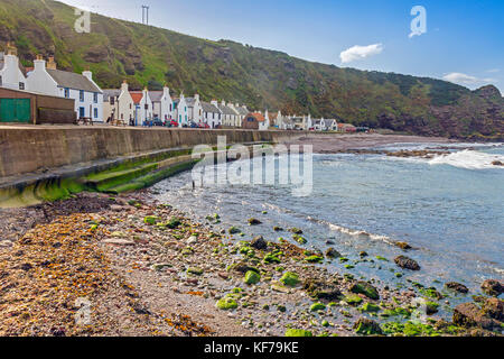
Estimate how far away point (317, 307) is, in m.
6.980
